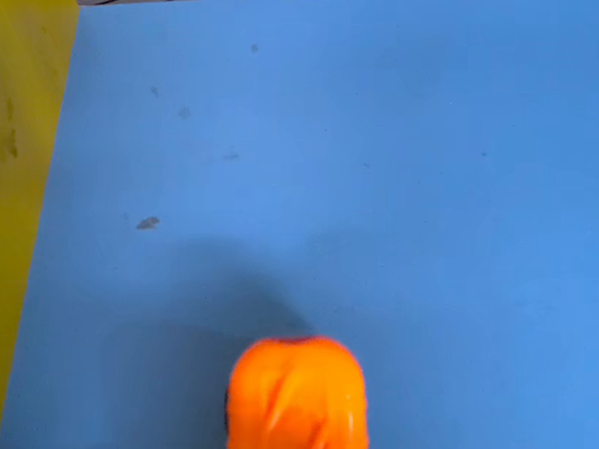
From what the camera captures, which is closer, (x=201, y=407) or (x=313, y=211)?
(x=201, y=407)

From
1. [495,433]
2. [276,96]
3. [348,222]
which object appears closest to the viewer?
[495,433]

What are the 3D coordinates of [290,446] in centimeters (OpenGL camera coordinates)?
(-0.1, -3.2, -7.5)

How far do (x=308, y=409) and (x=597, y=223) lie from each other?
11.4cm

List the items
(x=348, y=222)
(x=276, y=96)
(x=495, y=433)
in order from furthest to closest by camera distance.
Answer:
(x=276, y=96)
(x=348, y=222)
(x=495, y=433)

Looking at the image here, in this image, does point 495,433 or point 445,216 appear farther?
point 445,216

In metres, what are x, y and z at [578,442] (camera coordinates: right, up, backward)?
(0.068, -0.050, -0.119)

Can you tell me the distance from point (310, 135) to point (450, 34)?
0.066 m

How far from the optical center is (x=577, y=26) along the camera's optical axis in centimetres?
18.0

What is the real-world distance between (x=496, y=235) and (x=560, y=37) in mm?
82

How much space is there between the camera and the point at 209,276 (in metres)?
0.140

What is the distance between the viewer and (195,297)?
0.137m

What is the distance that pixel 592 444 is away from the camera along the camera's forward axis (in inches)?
4.67

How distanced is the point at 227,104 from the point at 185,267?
0.186ft

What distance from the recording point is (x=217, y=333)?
0.132 m

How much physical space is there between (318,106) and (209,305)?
7.2 cm

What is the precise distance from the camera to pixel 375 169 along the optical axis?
155 mm

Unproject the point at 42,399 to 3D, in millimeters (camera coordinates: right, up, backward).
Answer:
(-66, -42, -125)

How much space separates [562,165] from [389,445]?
3.82 inches

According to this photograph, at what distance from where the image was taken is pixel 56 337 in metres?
0.132

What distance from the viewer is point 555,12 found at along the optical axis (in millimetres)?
183

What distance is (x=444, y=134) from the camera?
0.524 ft

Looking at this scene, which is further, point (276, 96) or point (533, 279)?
point (276, 96)
